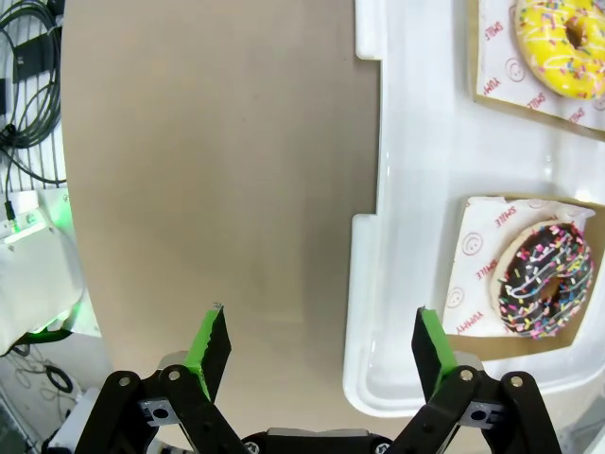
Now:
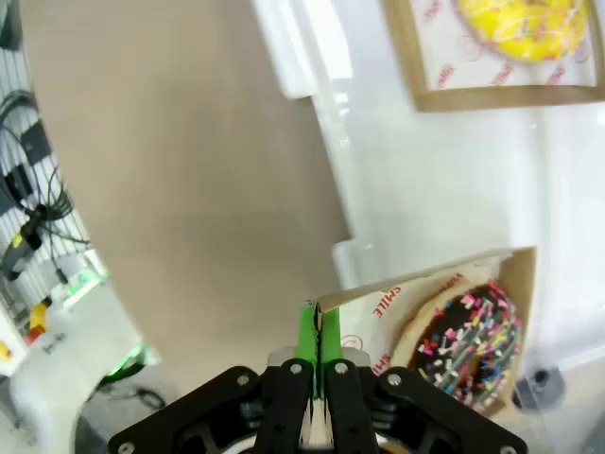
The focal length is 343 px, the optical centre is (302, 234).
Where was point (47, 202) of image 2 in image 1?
[18, 127]
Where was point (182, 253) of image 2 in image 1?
[174, 196]
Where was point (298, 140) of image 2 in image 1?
[344, 103]
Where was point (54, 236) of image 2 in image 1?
[13, 166]
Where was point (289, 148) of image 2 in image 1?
[333, 108]
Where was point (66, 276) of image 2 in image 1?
[14, 212]
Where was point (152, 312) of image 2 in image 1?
[112, 261]
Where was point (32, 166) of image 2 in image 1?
[16, 84]
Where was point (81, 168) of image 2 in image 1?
[90, 75]
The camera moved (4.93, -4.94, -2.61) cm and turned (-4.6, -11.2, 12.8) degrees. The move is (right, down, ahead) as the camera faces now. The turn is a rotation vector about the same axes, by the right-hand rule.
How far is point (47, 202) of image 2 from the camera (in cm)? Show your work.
Same point in image 1: (18, 127)
Lens distortion: too large to triangulate
Estimated depth ≈ 46.1 cm
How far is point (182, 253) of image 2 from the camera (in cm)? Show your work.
Same point in image 1: (174, 196)
Lens distortion: too large to triangulate
Estimated depth ≈ 28.6 cm
